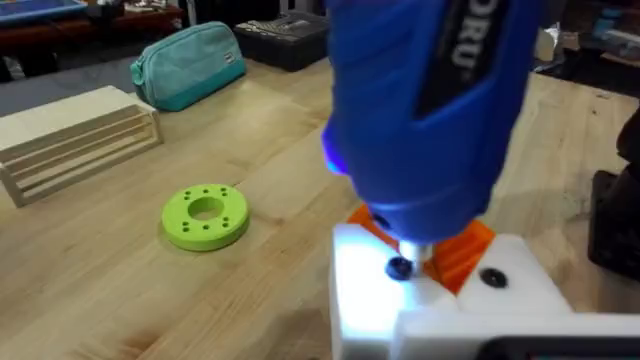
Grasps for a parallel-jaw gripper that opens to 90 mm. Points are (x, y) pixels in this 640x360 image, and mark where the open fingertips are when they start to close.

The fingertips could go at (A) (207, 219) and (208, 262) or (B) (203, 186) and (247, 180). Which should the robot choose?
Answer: A

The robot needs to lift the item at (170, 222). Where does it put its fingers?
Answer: [[153, 237], [206, 219]]

